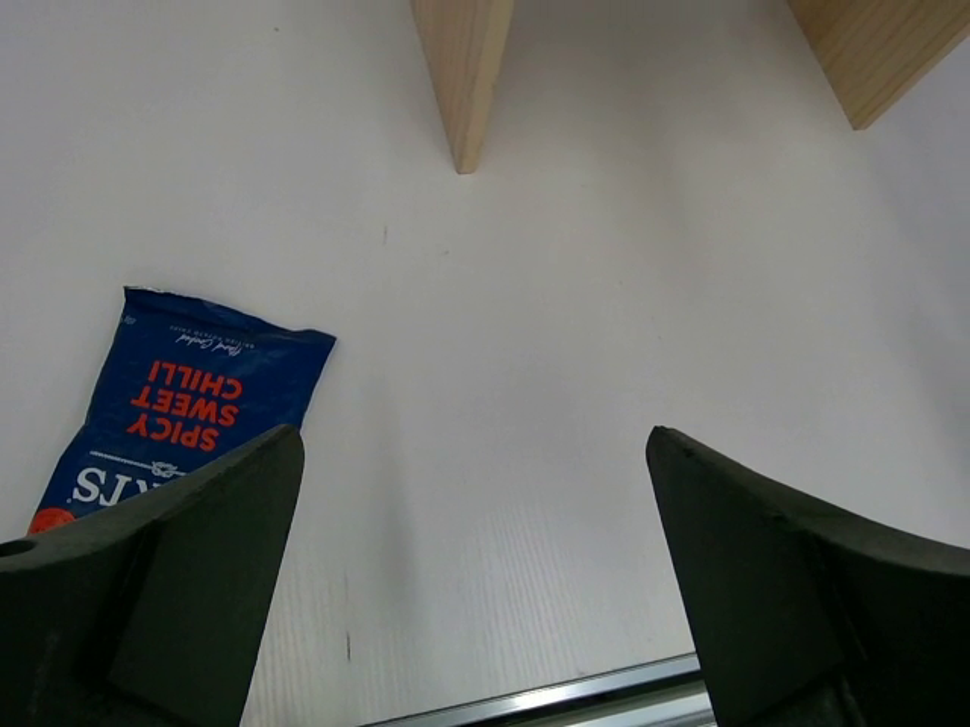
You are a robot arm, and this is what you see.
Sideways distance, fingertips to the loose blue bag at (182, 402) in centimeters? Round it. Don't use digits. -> eighteen centimetres left
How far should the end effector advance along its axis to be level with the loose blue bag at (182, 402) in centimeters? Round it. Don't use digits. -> thirteen centimetres
